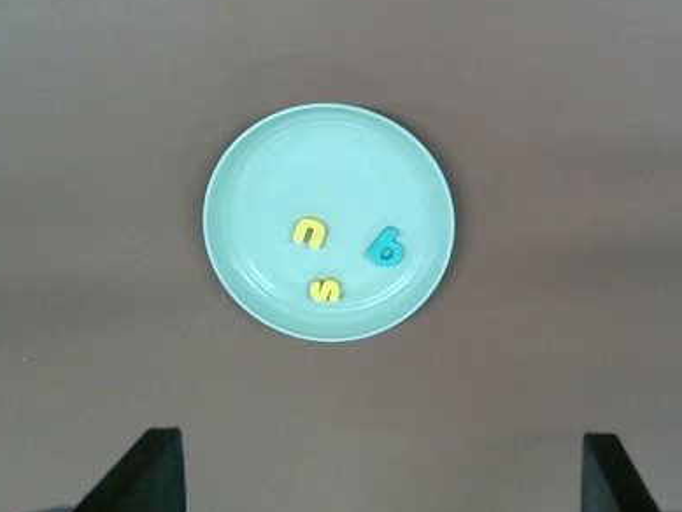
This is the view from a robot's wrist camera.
The forward distance from the fingertips along the gripper's pointing direction to the green plate seen at (270,188) is 39 centimeters.
The lateral shift required before the jaws line up with the green plate seen at (270,188) is 12 centimeters to the left.
In my own camera frame, to point at the green plate seen at (270,188) I have to go up.
